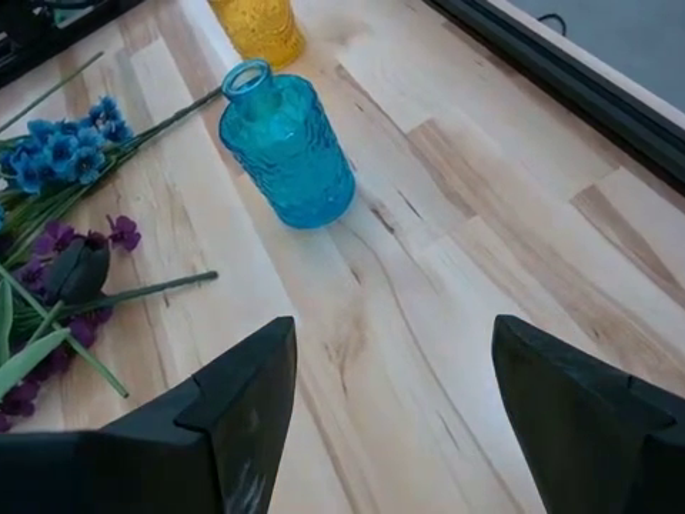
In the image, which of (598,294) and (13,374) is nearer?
(598,294)

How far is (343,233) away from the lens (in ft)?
1.060

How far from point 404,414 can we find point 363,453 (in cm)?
3.0

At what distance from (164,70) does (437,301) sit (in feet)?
1.328

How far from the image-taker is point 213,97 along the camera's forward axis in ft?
1.475

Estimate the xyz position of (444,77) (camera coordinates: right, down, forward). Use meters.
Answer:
(0.083, -0.145, 0.371)

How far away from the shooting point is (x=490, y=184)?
0.307 m

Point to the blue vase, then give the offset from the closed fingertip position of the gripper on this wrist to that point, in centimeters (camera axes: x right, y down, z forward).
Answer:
(288, 150), offset (-4.4, -8.2, 16.4)

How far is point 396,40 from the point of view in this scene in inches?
16.24

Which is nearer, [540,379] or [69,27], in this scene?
[540,379]

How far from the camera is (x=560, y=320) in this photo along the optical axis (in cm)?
24.9

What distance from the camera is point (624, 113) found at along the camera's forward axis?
0.290 metres

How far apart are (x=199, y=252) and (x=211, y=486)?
0.312m

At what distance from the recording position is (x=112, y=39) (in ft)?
1.878

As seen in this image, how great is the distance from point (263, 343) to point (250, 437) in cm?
2.0

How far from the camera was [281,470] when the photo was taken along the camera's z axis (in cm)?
25.4

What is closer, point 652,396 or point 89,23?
point 652,396

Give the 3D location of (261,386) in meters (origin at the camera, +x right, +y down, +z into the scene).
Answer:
(-0.013, 0.021, 0.076)
